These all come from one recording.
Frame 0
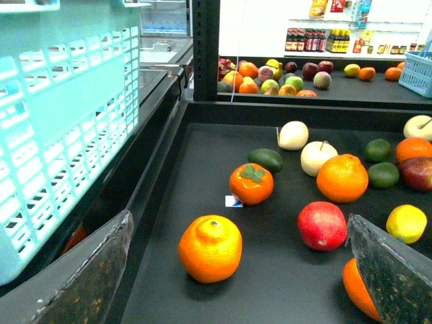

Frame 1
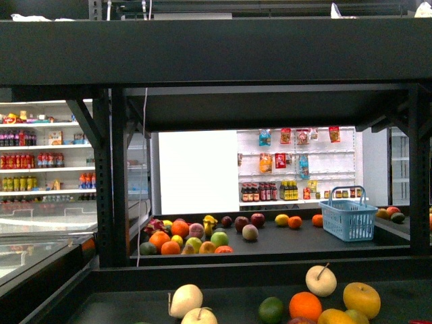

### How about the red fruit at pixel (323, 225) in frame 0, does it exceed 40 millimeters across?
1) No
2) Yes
2)

